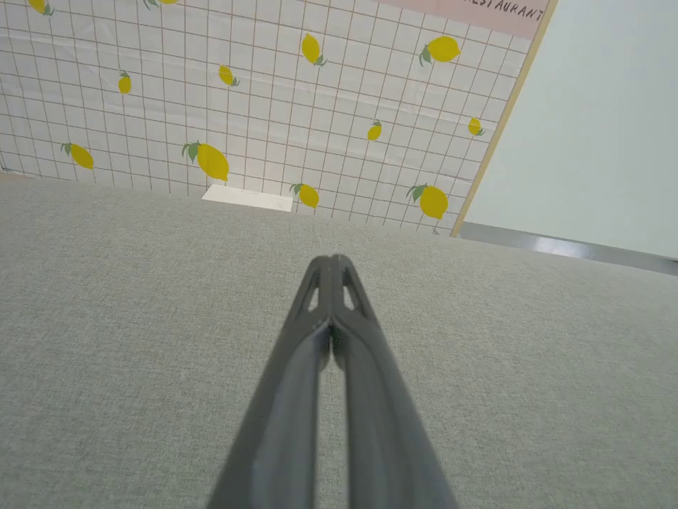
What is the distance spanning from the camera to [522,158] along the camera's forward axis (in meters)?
1.063

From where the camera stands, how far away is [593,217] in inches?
46.87

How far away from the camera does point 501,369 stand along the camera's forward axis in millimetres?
255

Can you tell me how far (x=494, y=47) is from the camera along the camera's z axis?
735 mm

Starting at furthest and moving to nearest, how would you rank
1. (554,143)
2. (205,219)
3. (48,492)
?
(554,143)
(205,219)
(48,492)

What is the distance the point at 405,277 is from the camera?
32.7 centimetres

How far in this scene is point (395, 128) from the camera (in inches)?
32.33

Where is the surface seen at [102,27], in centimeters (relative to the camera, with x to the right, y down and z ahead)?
(-50.6, -48.5, 66.6)

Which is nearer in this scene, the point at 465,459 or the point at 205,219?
the point at 465,459

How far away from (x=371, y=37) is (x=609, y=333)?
68.5 cm

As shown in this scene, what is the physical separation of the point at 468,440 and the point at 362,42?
76.1 cm

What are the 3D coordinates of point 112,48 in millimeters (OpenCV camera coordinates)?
(-496, -453, 690)

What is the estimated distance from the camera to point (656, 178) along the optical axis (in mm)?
1116

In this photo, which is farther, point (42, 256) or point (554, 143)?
point (554, 143)

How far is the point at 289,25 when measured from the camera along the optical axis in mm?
689

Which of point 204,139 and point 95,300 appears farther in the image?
point 204,139

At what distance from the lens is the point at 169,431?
17.0 cm

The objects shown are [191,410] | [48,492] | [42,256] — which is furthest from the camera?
[42,256]

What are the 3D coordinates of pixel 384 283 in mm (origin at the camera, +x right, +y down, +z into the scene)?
(40, 26, 312)

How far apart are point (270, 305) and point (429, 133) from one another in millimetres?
716

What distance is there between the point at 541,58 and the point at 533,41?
216mm

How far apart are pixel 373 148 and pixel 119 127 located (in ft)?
2.068

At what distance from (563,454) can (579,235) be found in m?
1.256
